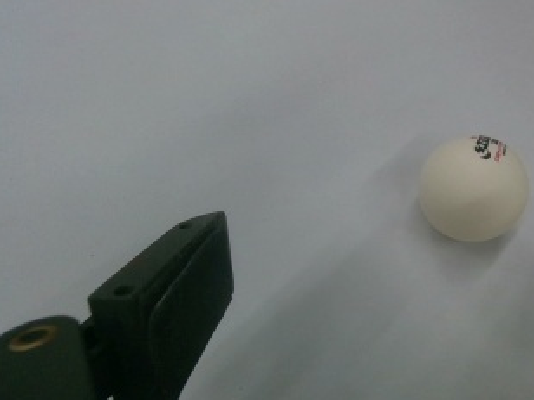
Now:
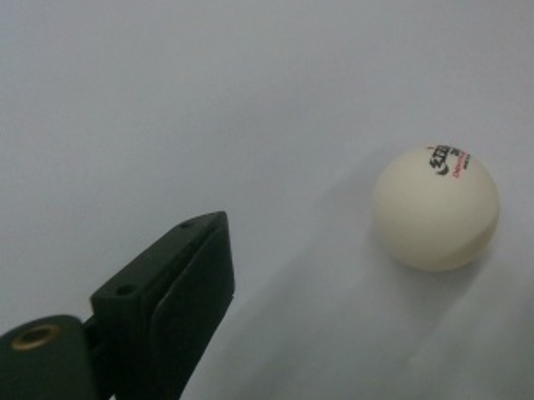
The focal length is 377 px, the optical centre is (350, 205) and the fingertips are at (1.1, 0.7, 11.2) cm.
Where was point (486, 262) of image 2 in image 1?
[511, 240]
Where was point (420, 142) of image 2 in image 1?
[459, 133]
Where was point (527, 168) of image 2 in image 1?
out of view
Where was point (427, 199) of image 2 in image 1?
[472, 180]
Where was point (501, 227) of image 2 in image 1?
[527, 209]
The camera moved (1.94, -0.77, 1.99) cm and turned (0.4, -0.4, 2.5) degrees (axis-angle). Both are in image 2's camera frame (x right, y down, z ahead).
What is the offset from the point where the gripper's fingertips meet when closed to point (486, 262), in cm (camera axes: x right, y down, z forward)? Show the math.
Same point in image 1: (511, 240)
Lens distortion: small
Corrected for the turn = (511, 240) rotated by (-0.4, 0.4, -2.5) degrees = (516, 236)
Parallax in x = 516 - 486 = 30 px
Pixels from centre = 516 - 350 = 166 px
Depth = (focal length × move right - pixels from centre × move ahead) / parallax = (377 × 1.94 - 166 × 1.99) / 30 = (731.38 - 330.34) / 30 = 401.04 / 30 = 13.4 cm
Right of the camera = (x - centre x) × depth / focal length = (486 - 350) × 13.4 / 377 = 4.8 cm
Down from the camera = (y - centre y) × depth / focal length = (262 - 205) × 13.4 / 377 = 2.0 cm
From the fingertips = (right, down, depth) - fingertips = (4.8, 2.0, 13.4) - (1.1, 0.7, 11.2) = (3.7, 1.3, 2.2) cm
Would closing now pinch that exact spot? no
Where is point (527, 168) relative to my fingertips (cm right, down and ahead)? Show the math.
Same point in image 1: out of view, so can't triangulate
Depth ≈ 15.6 cm
Right of the camera = (x - centre x) × depth / focal length = (527 - 350) × 15.6 / 377 = 7.3 cm
Down from the camera = (y - centre y) × depth / focal length = (168 - 205) × 15.6 / 377 = -1.5 cm
From the fingertips = (right, down, depth) - fingertips = (7.3, -1.5, 15.6) - (1.1, 0.7, 11.2) = (6.2, -2.2, 4.4) cm
Would closing now pinch that exact spot? no
